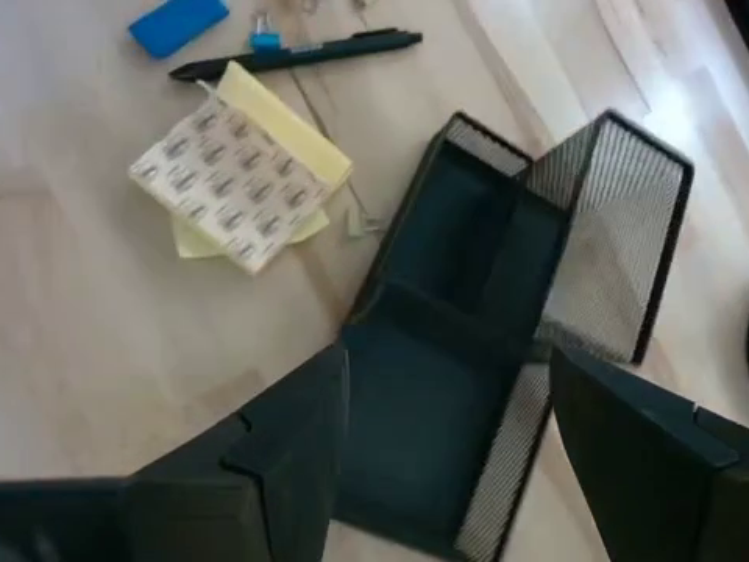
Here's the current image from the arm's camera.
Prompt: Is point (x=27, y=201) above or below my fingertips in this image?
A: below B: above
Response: B: above

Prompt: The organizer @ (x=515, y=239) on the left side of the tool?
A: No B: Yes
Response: A: No

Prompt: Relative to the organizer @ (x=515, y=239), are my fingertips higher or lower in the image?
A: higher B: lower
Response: B: lower

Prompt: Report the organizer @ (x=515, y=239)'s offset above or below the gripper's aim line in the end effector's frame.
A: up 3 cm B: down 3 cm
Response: B: down 3 cm

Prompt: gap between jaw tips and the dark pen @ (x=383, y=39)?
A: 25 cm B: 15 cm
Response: A: 25 cm

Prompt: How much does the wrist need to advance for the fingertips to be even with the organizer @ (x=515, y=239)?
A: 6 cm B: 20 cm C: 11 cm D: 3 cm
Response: B: 20 cm

